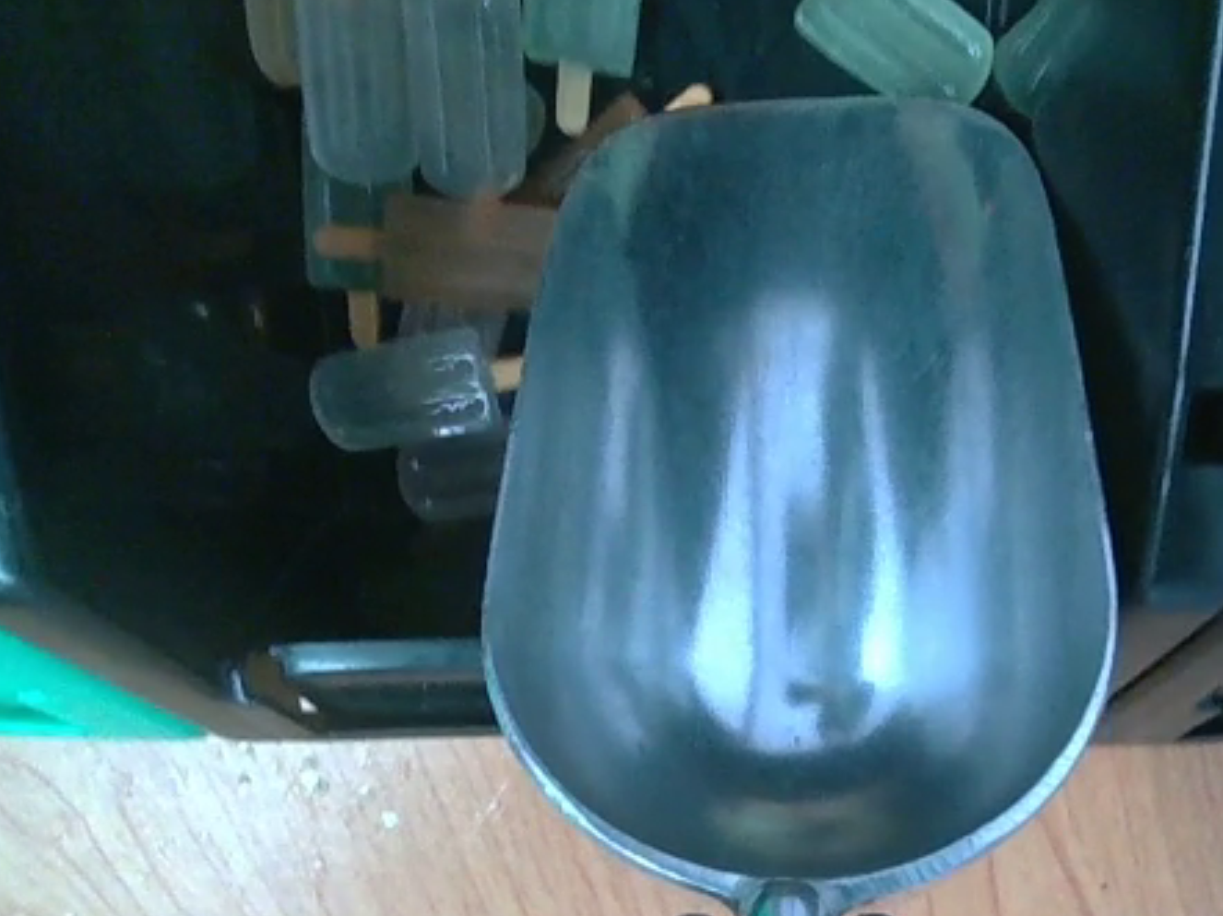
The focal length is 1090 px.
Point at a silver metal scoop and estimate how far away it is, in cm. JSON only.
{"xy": [803, 576], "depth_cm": 11.0}
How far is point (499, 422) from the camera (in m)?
0.163
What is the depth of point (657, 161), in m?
0.129
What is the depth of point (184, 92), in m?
0.132
